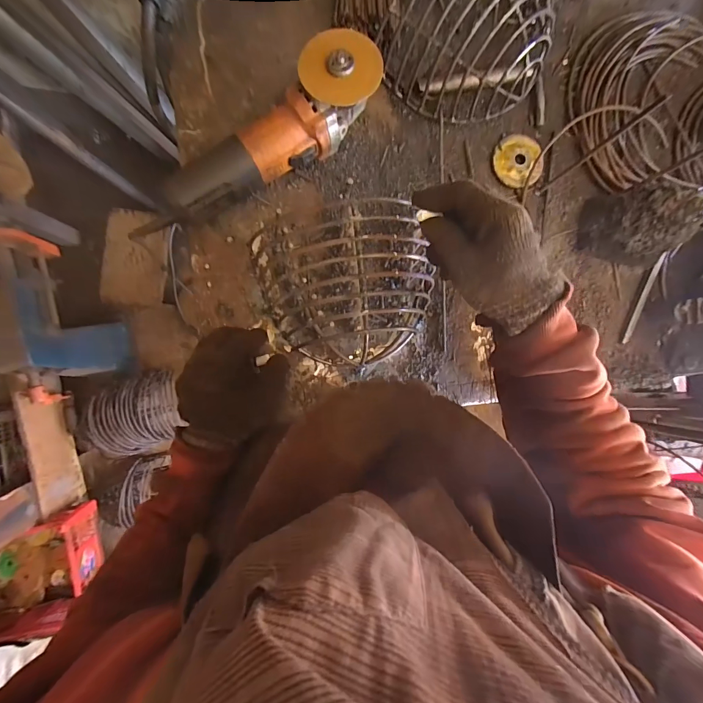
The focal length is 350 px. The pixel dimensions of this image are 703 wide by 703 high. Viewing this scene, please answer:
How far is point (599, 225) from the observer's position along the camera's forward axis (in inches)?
18.95

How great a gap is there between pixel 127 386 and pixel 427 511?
119.1 cm

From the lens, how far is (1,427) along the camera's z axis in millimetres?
942

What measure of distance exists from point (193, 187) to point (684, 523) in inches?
21.95

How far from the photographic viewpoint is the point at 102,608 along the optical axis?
291 mm

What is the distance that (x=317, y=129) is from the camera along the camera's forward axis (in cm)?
39.4

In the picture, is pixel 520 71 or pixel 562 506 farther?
pixel 520 71

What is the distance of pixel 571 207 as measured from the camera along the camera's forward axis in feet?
1.681

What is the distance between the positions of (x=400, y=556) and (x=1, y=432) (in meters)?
1.283

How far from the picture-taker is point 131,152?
1214 mm

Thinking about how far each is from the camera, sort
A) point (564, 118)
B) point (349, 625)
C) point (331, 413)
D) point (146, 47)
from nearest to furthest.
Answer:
point (349, 625) < point (331, 413) < point (146, 47) < point (564, 118)

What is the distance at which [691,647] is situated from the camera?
0.511 feet

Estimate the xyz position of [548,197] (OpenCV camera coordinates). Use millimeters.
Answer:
(282, -222, 504)

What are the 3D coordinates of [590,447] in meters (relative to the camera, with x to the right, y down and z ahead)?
(0.207, 0.083, 0.308)

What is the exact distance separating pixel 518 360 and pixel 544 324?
0.042 metres

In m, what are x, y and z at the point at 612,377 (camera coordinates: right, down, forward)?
(0.384, 0.037, 0.523)

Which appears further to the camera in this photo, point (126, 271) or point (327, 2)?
point (126, 271)

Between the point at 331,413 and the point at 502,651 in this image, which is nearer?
the point at 502,651

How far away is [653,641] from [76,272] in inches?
59.09

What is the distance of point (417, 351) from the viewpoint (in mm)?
491

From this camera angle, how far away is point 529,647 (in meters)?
0.123

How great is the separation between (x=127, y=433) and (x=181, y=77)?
3.459 ft

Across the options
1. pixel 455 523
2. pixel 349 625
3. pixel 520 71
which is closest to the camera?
pixel 349 625
